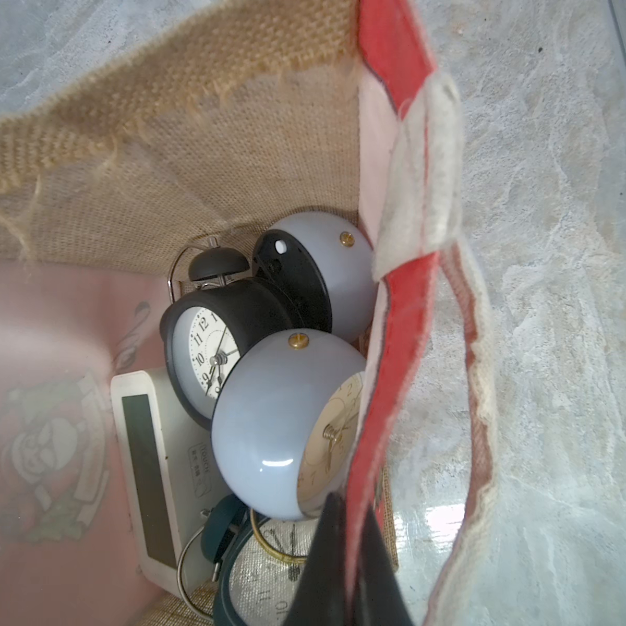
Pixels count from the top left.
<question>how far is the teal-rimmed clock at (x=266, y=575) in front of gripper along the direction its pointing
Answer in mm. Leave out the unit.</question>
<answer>60</answer>
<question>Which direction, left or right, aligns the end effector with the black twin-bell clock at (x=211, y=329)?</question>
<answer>left</answer>
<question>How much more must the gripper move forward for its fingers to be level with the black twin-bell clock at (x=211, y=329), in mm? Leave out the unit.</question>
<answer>119</answer>
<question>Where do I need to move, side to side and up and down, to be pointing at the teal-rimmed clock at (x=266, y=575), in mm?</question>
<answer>57 left and 138 down</answer>
